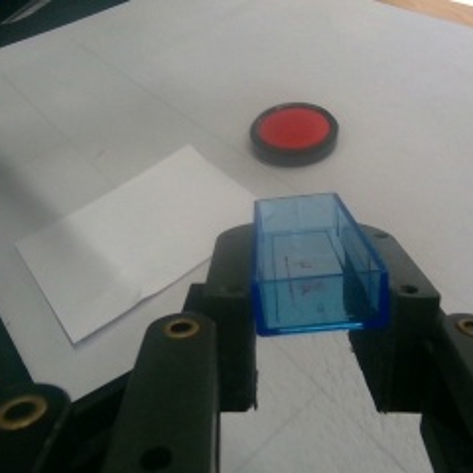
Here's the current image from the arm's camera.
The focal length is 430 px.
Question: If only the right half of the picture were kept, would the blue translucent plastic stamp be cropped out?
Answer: no

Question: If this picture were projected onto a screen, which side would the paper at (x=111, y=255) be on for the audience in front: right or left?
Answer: left

